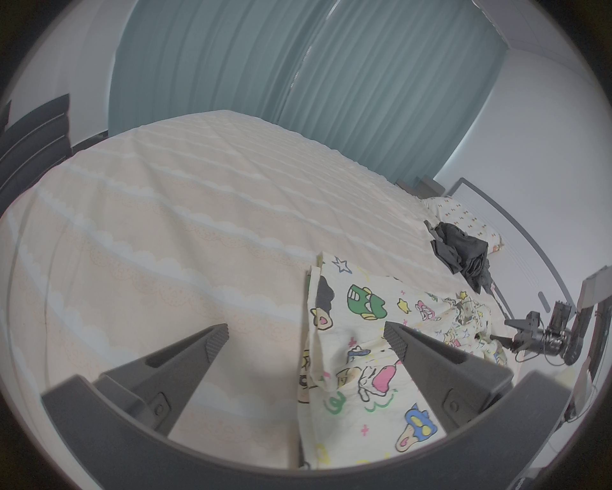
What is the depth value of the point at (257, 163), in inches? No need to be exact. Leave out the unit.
13
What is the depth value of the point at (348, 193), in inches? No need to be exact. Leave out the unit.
17
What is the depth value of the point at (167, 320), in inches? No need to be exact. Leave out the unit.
4
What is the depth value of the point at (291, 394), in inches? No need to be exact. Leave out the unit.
4
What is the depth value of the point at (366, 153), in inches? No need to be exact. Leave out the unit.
51
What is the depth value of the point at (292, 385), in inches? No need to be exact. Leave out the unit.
4
